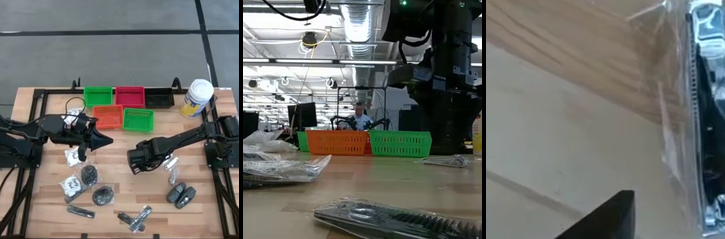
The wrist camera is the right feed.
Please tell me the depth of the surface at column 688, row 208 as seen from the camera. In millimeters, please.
137
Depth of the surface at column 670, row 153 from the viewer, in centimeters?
13.3
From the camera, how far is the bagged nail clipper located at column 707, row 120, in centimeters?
12.3
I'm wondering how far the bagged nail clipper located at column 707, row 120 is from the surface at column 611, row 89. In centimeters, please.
3.4
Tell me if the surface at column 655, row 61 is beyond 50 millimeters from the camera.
Yep.
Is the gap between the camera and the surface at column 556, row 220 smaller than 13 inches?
Yep.
